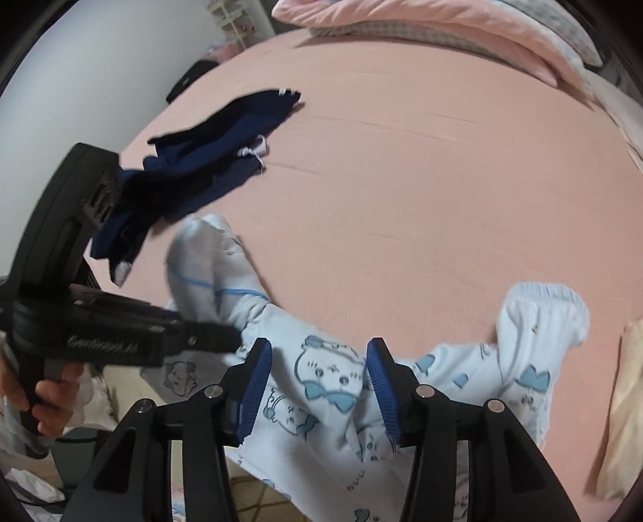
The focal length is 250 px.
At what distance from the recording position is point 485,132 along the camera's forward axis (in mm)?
220

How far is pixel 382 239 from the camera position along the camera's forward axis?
0.659 ft

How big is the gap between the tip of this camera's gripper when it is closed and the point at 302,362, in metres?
0.015

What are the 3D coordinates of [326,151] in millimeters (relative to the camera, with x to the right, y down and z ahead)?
(7, -150, 264)

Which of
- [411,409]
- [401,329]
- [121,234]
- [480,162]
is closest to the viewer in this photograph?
[411,409]

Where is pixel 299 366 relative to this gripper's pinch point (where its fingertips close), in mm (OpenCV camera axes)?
(-13, 12, 0)

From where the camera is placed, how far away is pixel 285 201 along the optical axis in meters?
0.247

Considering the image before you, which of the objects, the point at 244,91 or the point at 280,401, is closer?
the point at 280,401

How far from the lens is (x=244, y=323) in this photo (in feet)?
0.494

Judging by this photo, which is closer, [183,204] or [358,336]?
[358,336]

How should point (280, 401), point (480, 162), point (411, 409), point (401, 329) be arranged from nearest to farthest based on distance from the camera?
point (411, 409)
point (280, 401)
point (401, 329)
point (480, 162)

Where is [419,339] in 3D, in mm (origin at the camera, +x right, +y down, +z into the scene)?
(70, 44, 163)

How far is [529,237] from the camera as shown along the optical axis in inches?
6.38

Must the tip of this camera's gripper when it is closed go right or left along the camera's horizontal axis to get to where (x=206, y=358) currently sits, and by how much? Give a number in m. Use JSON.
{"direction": "left", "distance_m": 0.081}

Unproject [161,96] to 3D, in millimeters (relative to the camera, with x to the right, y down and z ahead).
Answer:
(-1285, -1473, 1261)

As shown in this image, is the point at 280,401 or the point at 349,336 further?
the point at 349,336

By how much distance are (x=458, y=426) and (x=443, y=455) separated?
17mm

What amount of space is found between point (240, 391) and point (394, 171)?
0.233 metres

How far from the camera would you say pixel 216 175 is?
0.928 ft

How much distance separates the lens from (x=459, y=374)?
0.365 feet

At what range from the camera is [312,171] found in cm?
25.5

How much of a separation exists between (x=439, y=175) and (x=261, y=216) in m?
0.187

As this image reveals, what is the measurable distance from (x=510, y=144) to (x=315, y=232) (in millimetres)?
271

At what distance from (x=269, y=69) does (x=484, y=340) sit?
2.468ft

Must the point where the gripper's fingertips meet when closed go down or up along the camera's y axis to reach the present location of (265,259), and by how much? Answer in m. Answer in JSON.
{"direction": "up", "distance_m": 0.055}

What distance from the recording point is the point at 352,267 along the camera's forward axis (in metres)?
0.199

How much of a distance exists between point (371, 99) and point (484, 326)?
0.337 meters
